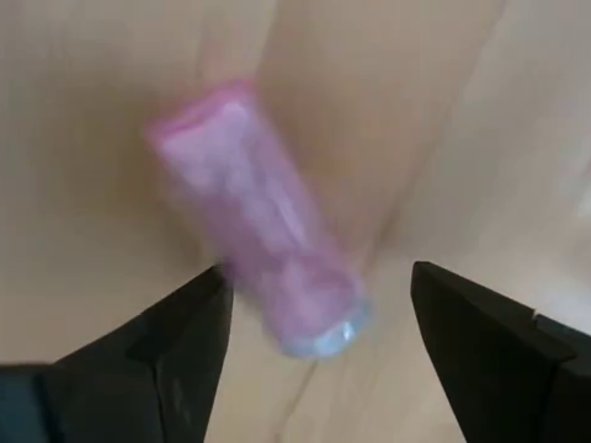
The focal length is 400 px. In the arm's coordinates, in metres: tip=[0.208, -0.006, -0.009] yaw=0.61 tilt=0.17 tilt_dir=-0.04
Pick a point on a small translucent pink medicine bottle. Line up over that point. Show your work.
Small translucent pink medicine bottle: at (259, 263)
Going straight down, the gripper lands at: (314, 271)
Gap right in the image ≈ -0.017 m
Gap up in the image ≈ 0.012 m
Image right, in the arm's axes = (cos(yaw), sin(yaw)) = (cos(0.61), sin(0.61)) = (0.820, 0.573)
Image up, in the arm's axes = (-sin(yaw), cos(yaw)) = (-0.573, 0.820)
Move = gap right * image right + gap up * image up = -0.017 * (0.820, 0.573) + 0.012 * (-0.573, 0.820) = (-0.021, 0.000) m
New position = tip + move = (0.208, -0.006) + (-0.021, 0.000) = (0.187, -0.006) m
Distance to move = sqrt((-0.021)^2 + 0.000^2) = 0.021 m
Lined up already (within 0.02 m)? 0.021 >= 0.02, so no
